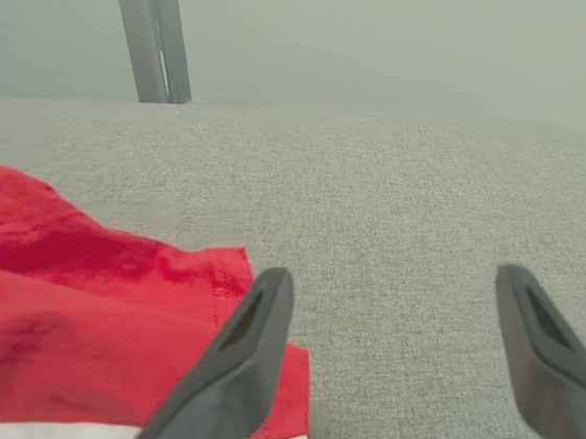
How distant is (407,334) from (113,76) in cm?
63.9

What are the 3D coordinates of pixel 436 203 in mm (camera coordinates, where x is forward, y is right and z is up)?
(312, 90, 10)

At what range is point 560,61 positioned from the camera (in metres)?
0.687

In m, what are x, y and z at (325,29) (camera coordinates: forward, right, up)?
(0.693, 0.046, 0.254)

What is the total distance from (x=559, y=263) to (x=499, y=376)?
9.8 centimetres

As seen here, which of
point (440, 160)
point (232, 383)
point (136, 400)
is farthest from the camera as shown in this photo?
point (440, 160)

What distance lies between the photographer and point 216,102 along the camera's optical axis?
0.760m

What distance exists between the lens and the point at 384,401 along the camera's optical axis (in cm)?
19.8

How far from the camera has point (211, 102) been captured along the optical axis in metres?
0.760

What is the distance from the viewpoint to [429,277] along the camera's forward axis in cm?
25.5

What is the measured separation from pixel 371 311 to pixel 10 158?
249 mm

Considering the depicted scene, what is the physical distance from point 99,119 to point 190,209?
0.481 feet

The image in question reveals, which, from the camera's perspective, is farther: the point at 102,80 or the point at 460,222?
the point at 102,80

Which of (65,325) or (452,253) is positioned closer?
(65,325)

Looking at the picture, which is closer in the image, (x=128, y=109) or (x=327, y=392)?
(x=327, y=392)

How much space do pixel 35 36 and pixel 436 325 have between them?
0.687 meters

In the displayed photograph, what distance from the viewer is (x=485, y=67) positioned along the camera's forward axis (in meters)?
0.702

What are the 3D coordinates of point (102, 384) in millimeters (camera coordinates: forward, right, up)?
(156, -55, -48)

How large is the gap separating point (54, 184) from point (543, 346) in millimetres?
300

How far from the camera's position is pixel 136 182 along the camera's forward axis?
1.049 ft

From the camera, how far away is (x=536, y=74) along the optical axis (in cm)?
70.0

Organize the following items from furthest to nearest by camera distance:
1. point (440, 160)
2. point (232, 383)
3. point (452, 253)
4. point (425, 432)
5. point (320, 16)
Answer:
point (320, 16) → point (440, 160) → point (452, 253) → point (425, 432) → point (232, 383)

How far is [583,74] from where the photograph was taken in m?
0.694
